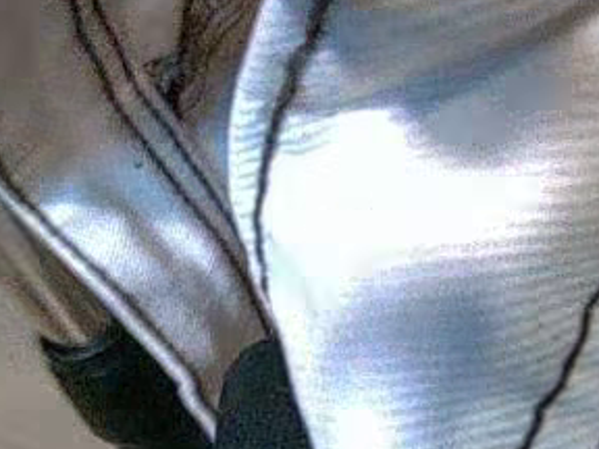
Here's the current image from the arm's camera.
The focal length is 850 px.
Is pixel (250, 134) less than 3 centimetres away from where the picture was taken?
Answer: no
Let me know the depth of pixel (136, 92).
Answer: 11.8 centimetres
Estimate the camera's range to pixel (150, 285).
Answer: 12.3 centimetres
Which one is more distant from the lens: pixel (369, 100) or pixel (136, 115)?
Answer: pixel (136, 115)
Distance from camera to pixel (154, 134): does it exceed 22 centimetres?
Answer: no
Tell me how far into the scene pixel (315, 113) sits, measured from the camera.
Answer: 6.4 centimetres
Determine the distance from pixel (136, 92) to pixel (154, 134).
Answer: 0.6 centimetres
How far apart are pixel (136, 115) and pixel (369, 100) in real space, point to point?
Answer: 6.3 centimetres
